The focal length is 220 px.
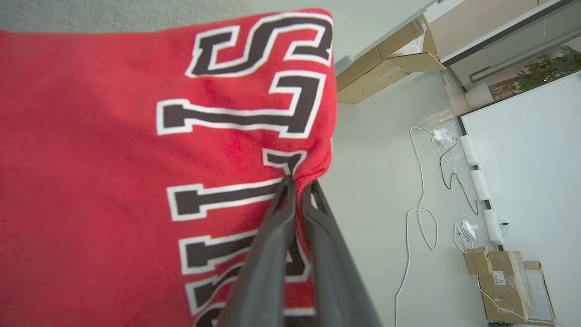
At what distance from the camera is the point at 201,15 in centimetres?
20.1
